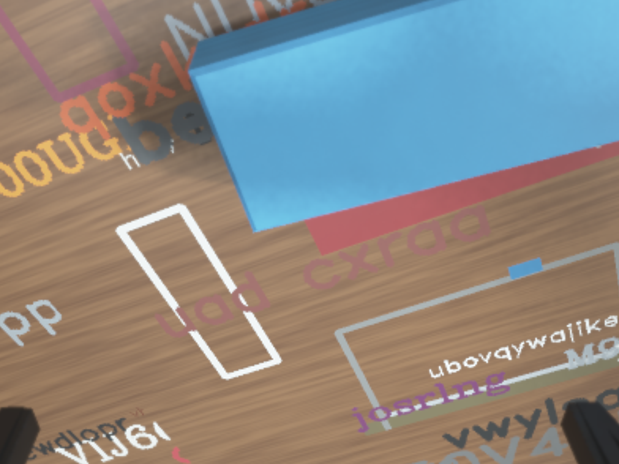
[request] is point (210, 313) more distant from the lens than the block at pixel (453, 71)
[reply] Yes.
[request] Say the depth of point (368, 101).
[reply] 14.5 centimetres.
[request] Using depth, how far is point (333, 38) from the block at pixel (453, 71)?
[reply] 3.0 centimetres.
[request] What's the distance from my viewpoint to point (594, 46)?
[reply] 13.9 centimetres.
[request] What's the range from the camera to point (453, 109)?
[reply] 14.7 centimetres.
